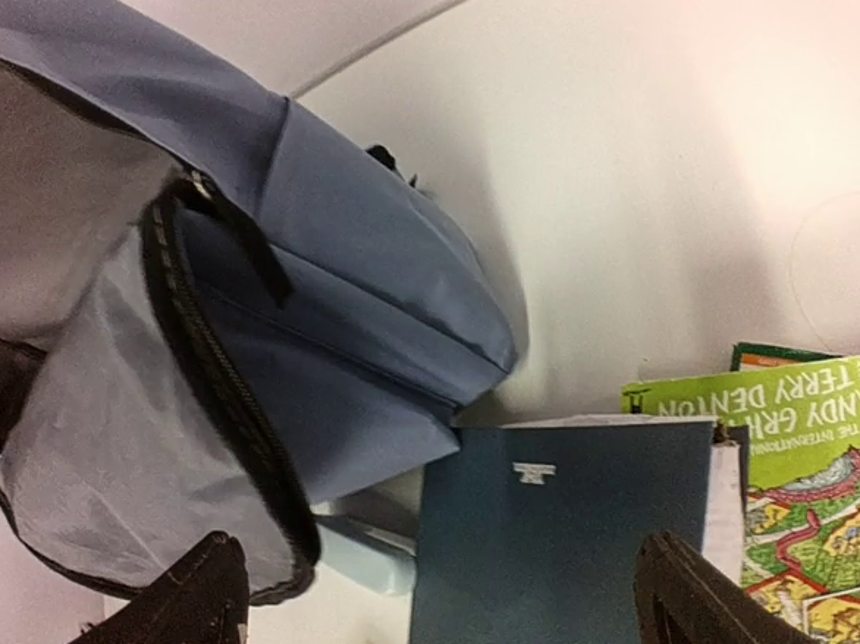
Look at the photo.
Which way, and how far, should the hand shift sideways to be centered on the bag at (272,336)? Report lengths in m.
About 0.073 metres to the left, I think.
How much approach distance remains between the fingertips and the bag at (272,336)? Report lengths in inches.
The bag at (272,336) is 4.1 inches ahead.
